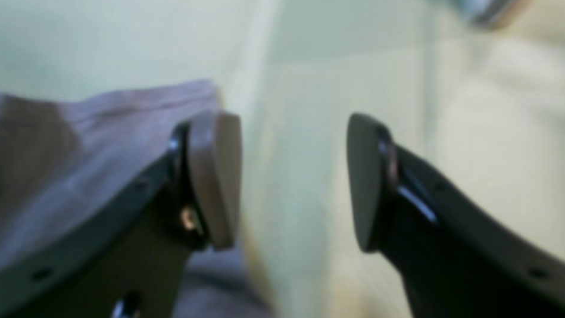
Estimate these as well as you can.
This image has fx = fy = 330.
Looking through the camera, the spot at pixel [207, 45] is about 24.6 cm away.
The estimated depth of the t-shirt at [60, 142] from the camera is 20.6 cm.
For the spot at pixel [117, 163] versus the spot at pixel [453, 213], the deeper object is the spot at pixel [117, 163].
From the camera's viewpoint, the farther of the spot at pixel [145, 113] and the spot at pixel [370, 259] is the spot at pixel [145, 113].
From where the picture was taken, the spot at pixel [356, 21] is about 26.5 cm away.
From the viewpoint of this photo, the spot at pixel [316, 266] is 18.3 cm away.
